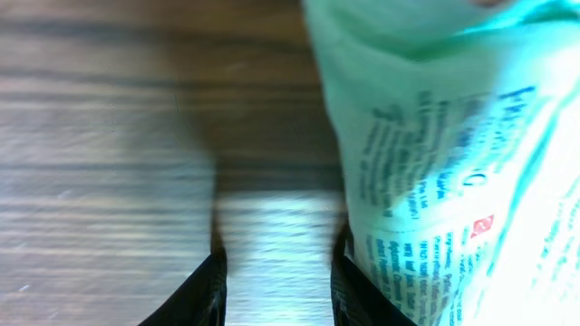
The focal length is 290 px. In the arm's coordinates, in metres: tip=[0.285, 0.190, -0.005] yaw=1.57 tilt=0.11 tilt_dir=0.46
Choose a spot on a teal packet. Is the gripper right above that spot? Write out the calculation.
Teal packet: at (435, 163)
Where the gripper would land: (286, 261)
Offset right in the picture ≈ 0.038 m
Offset up in the picture ≈ 0.041 m
Picture right, in the arm's axes = (cos(yaw), sin(yaw)) = (cos(1.57), sin(1.57)) = (0.001, 1.000)
Picture up, in the arm's axes = (-sin(yaw), cos(yaw)) = (-1.000, 0.001)
Move = offset right · picture right + offset up · picture up = 0.038 · (0.001, 1.000) + 0.041 · (-1.000, 0.001) = (-0.041, 0.038) m
Goal = tip + move = (0.285, 0.190) + (-0.041, 0.038) = (0.244, 0.228) m
Distance to move = √((-0.041)² + 0.038²) = 0.056 m
Lined up (within 0.02 m)? 0.056 ≥ 0.02, so no
